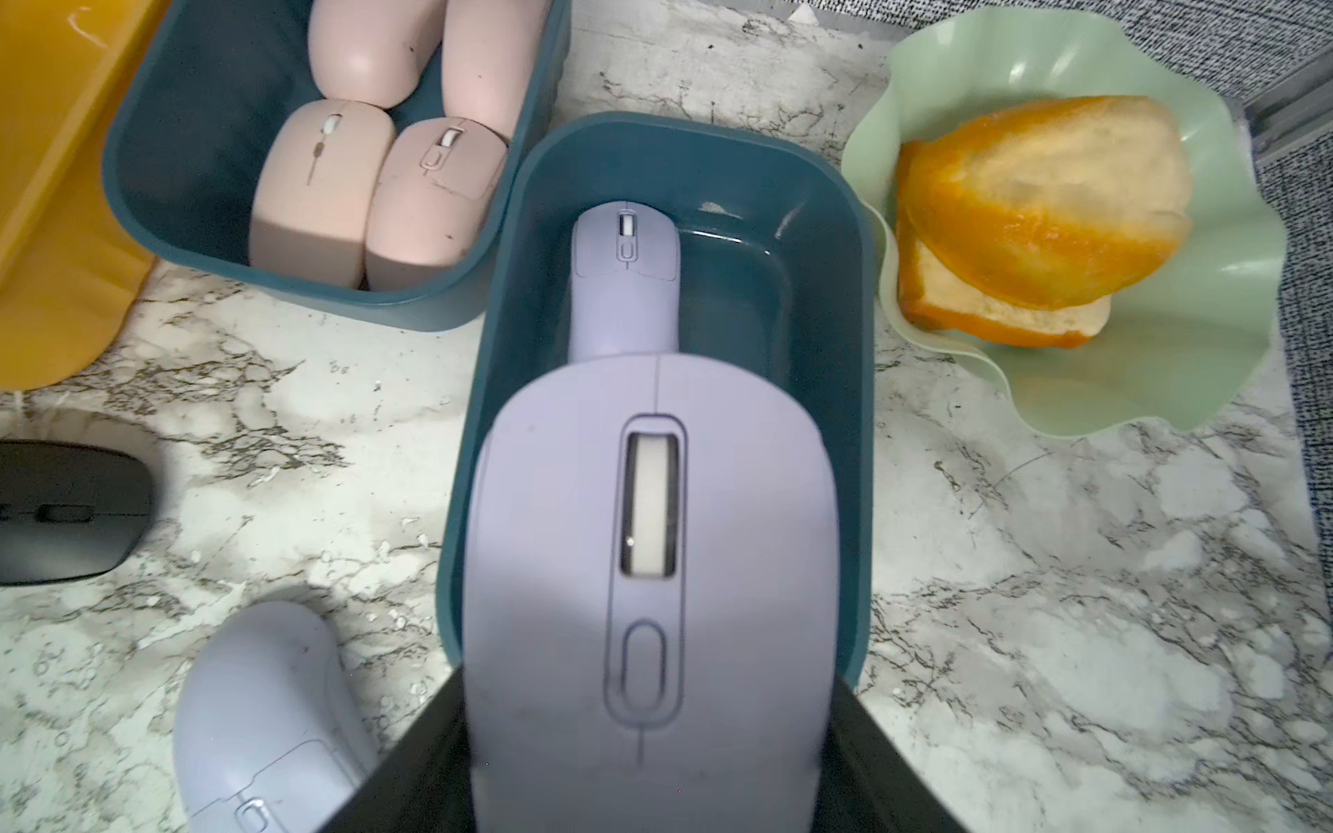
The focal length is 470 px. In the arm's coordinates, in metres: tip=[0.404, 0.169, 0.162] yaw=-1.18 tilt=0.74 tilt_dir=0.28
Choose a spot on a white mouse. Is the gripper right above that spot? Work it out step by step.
White mouse: pixel (271, 738)
Where the gripper would land: (654, 673)
Offset right in the picture ≈ -0.139 m
Offset up in the picture ≈ -0.046 m
Picture right, in the arm's axes = (cos(yaw), sin(yaw)) = (cos(-1.18), sin(-1.18)) = (0.381, -0.925)
Picture up, in the arm's axes = (-sin(yaw), cos(yaw)) = (0.925, 0.381)
Move = offset right * picture right + offset up * picture up = -0.139 * (0.381, -0.925) + (-0.046) * (0.925, 0.381) = (-0.096, 0.111) m
New position = tip + move = (0.404, 0.169) + (-0.096, 0.111) = (0.308, 0.280) m
Distance to move = sqrt((-0.096)^2 + 0.111^2) = 0.147 m
Lined up (within 0.02 m)? 0.147 >= 0.02, so no
